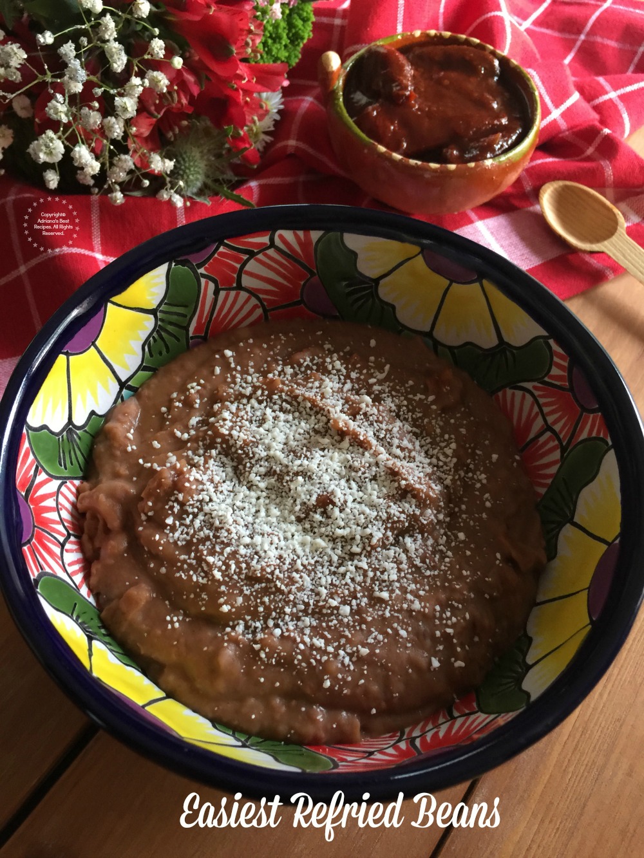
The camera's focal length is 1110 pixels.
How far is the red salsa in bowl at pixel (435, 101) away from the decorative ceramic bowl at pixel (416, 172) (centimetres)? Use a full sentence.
Measured in 3D, the distance from the red salsa in bowl at pixel (435, 101) to the decorative ceramic bowl at pixel (416, 172) is 4.6 cm.
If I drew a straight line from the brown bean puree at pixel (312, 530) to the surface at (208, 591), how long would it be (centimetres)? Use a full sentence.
Taking depth into account, the brown bean puree at pixel (312, 530) and the surface at (208, 591) are 5.4 cm apart.
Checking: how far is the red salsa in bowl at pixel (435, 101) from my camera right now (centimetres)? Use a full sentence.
The range from the camera to the red salsa in bowl at pixel (435, 101) is 57.5 cm.
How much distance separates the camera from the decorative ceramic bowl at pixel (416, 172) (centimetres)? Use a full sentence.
The decorative ceramic bowl at pixel (416, 172) appears at a camera distance of 55.7 cm.
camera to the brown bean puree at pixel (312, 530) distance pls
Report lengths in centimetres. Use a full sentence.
The brown bean puree at pixel (312, 530) is at a depth of 49.7 cm.
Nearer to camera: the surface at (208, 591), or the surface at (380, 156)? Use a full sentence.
Between the surface at (208, 591) and the surface at (380, 156), the one more in the foreground is the surface at (208, 591).
